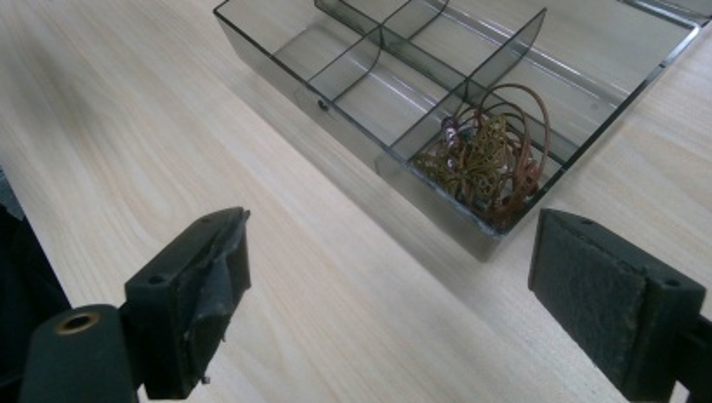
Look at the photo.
point column 171, row 56 camera distance: 25.8 cm
the jewellery seen at column 490, row 157 to the box seen at column 334, row 79 straight line: 10.6 cm
d(point column 469, row 337, point column 375, row 219): 6.6 cm
depth to the box seen at column 334, row 79: 22.0 cm
distance between point column 171, row 56 and point column 565, row 257: 27.0 cm
distance from camera to point column 469, row 337: 15.4 cm
point column 572, row 47 to point column 466, row 290 straight line: 14.8 cm
less depth (the jewellery seen at column 490, row 157 vs point column 565, row 257): Point column 565, row 257
